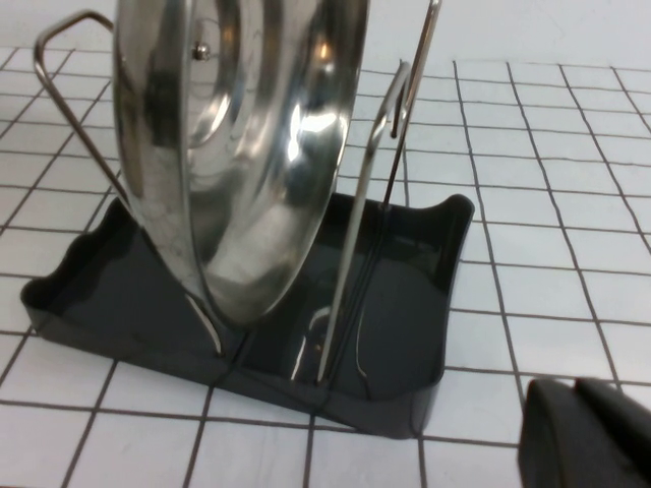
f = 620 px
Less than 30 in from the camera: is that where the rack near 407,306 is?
yep
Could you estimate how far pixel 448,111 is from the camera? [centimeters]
About 50.6 cm.
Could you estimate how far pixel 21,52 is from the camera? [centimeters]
Estimated at 53.8 cm.
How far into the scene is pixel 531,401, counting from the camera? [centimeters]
About 11.3 cm from the camera.
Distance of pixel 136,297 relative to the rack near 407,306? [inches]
Straight line: 5.8 in.
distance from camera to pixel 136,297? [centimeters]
It's roughly 33.5 cm from the lens.
